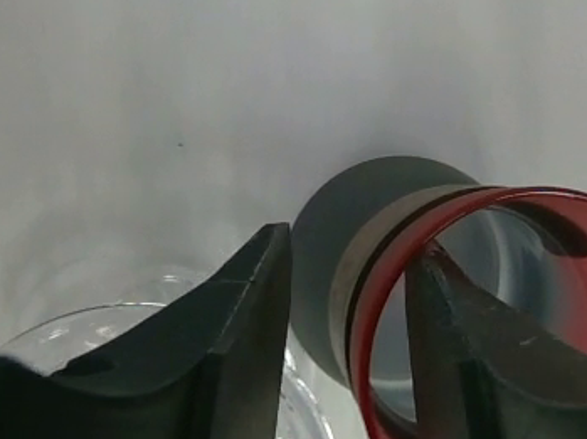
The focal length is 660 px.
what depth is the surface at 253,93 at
9.7 in or so.
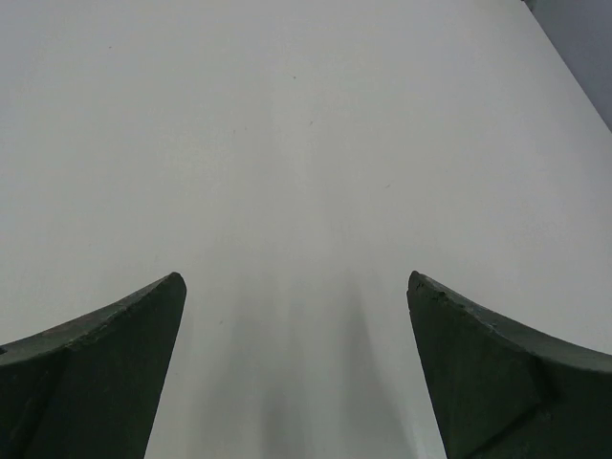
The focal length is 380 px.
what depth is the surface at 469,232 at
9.4 in or so.
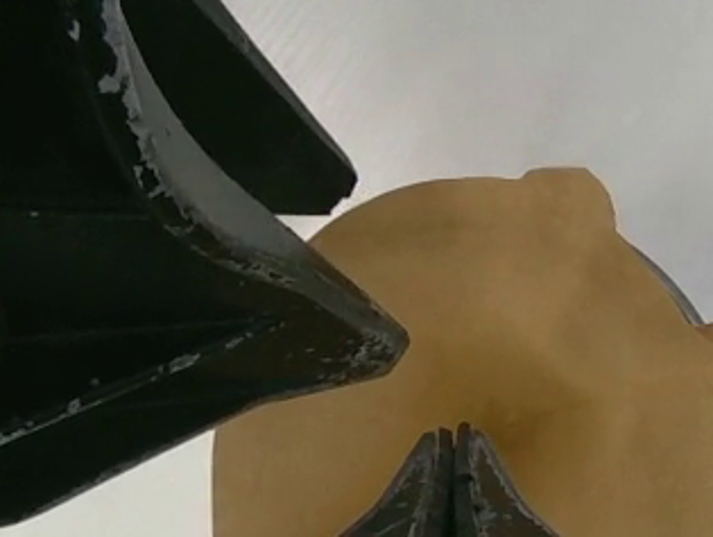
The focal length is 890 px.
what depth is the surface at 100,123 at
3.8 in or so.
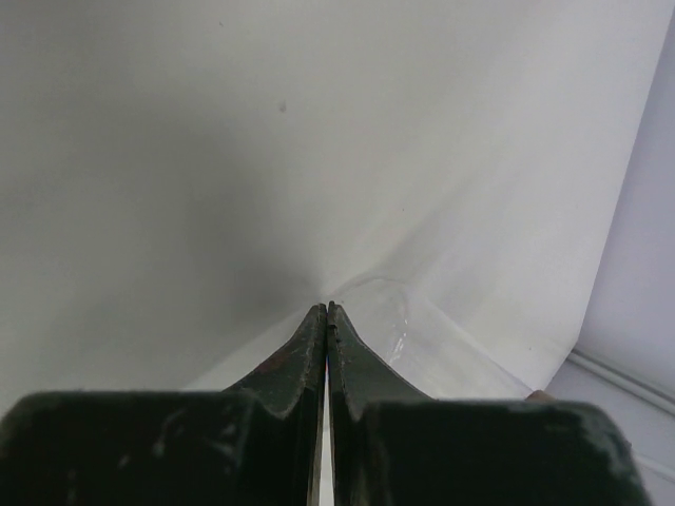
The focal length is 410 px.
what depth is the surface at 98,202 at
3.5 in or so.
